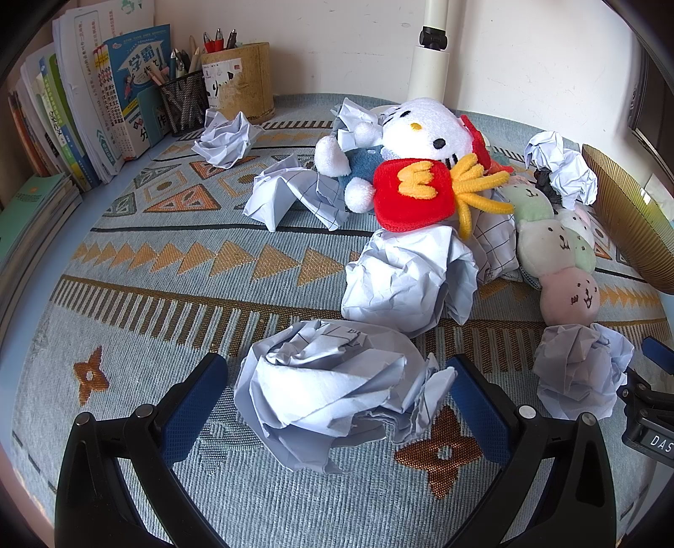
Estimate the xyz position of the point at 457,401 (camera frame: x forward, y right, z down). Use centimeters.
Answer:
(9.8, 5.4, 5.2)

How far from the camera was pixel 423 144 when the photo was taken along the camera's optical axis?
110mm

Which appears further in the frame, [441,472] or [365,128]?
[365,128]

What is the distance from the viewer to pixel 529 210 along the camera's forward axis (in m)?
0.140

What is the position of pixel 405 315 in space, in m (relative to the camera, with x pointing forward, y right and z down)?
(0.104, 0.029, 0.013)

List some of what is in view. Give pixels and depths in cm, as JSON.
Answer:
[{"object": "white cat plush", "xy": [405, 135], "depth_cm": 11.4}, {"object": "white lamp post", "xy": [430, 72], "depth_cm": 23.6}, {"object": "crumpled paper ball", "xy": [329, 392], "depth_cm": 7.1}]

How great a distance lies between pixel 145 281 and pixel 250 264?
0.276 feet

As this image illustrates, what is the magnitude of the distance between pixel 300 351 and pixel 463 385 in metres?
0.069

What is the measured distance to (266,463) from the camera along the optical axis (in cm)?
9.3

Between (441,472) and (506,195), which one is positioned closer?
(441,472)

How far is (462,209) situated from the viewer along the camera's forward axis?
0.100m

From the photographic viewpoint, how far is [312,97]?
1.085 ft

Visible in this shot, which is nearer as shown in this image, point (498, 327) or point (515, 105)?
point (498, 327)

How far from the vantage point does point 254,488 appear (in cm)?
8.5

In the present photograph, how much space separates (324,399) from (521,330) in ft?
0.438

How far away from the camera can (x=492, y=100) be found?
29.0 cm

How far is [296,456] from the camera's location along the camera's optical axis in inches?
3.01

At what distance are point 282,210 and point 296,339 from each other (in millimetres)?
110
